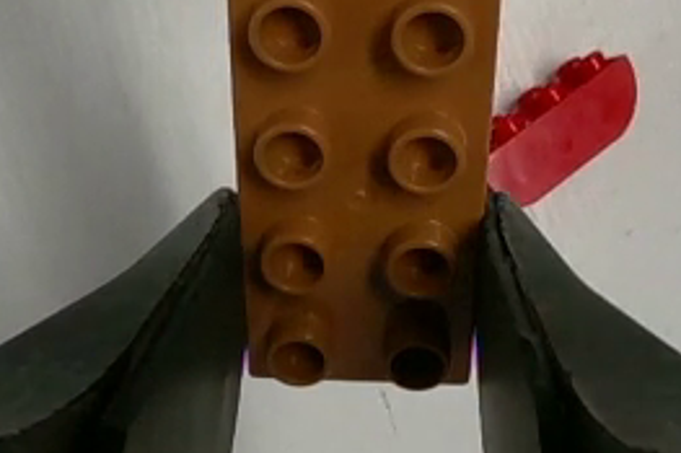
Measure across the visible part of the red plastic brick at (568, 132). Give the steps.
True span ≈ 2.6 cm
Edges: (534, 88), (589, 160)
Span in the image = √((589 - 534)² + (160 - 88)²) = 91 px
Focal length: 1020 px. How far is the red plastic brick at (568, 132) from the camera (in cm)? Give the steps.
Depth = focal length × true span / span in the image = 1020 × 2.6 / 91 = 29.1 cm
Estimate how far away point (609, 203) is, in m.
0.326
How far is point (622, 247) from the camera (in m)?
0.325
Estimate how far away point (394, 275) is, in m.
0.128
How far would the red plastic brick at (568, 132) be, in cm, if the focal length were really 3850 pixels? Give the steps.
Depth = focal length × true span / span in the image = 3850 × 2.6 / 91 = 110.0 cm
